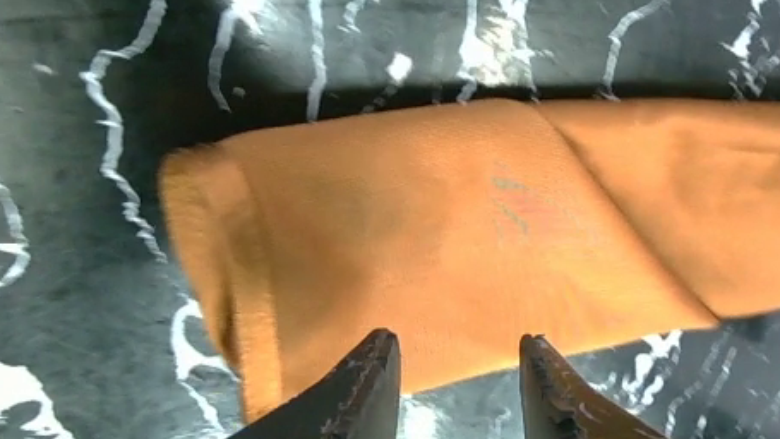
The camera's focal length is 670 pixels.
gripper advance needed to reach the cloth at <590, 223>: 4.9 centimeters
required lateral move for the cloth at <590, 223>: right
